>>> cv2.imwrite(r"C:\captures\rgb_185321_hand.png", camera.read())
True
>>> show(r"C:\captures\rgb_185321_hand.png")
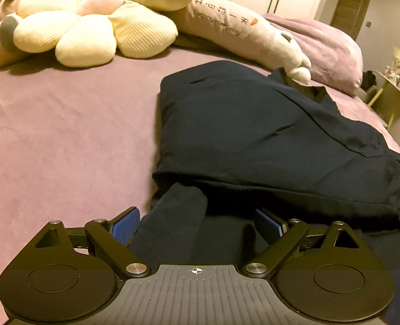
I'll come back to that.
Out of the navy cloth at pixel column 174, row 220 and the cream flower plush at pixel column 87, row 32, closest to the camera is the navy cloth.
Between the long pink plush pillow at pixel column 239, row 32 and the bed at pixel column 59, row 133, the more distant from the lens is the long pink plush pillow.
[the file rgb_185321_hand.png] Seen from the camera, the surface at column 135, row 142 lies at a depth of nine inches.
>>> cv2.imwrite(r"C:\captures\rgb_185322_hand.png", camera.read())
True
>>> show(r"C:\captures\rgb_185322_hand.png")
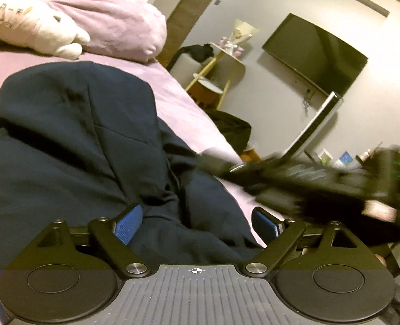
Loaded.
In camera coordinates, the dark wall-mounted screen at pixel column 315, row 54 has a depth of fifty-five inches.
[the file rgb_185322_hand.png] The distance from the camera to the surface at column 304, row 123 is sixty-five inches.
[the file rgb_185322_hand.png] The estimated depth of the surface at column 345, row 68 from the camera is forty-eight inches.
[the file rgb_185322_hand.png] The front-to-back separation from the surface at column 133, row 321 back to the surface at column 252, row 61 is seventy-six inches.
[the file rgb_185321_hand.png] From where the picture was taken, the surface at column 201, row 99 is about eight inches away.
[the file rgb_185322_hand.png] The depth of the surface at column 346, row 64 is forty-eight inches.
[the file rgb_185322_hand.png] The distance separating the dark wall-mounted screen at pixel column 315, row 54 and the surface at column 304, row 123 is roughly twenty-six inches.
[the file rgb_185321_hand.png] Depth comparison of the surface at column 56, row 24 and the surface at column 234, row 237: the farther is the surface at column 56, row 24.
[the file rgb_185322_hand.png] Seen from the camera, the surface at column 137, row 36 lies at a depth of twenty-five inches.
